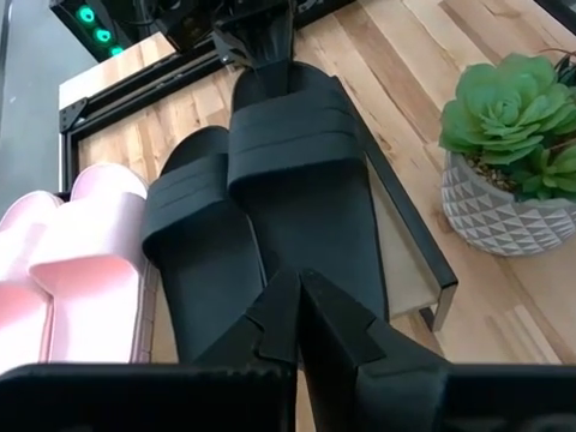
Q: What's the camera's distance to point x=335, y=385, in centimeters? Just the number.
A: 7.1
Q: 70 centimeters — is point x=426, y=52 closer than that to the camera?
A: yes
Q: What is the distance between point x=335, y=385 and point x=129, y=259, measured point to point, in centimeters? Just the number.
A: 27.3
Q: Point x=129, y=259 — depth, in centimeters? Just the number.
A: 30.7
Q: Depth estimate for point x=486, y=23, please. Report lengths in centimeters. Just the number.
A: 54.6
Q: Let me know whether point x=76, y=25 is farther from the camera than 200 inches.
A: no
